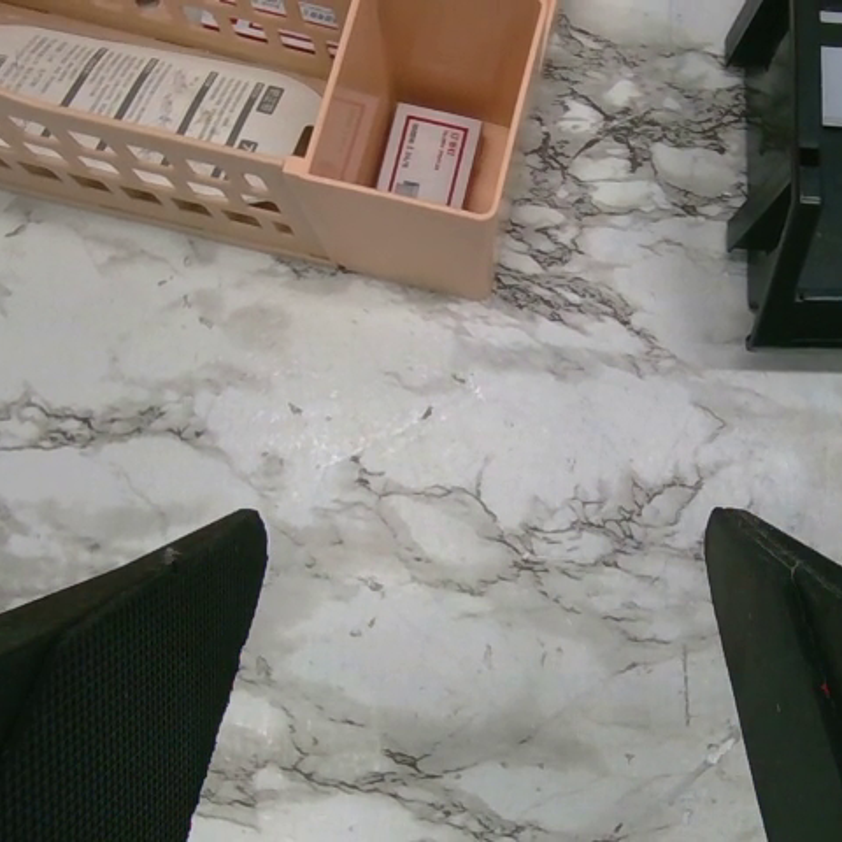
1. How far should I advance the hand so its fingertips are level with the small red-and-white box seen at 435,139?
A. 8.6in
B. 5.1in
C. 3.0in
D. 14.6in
A.
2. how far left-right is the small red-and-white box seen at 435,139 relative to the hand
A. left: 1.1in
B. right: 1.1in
A.
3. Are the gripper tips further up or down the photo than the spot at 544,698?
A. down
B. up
B.
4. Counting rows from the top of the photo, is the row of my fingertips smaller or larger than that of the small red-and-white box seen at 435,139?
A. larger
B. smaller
A.
